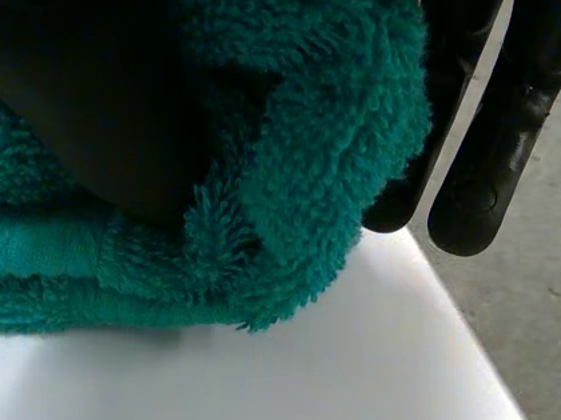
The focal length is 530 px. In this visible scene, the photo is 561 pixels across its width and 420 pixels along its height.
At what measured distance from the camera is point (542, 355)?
632 millimetres

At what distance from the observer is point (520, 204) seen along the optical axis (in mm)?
554

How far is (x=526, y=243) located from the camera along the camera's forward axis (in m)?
0.57

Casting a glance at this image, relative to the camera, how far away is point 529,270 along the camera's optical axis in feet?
1.92

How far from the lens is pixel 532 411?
66.7 cm

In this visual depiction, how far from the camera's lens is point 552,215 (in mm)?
560

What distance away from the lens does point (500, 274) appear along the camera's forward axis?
587 millimetres

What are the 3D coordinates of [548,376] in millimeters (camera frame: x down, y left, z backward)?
(213, -343, -646)

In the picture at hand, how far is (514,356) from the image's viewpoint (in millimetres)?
632

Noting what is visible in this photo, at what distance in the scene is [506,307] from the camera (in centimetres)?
60.4
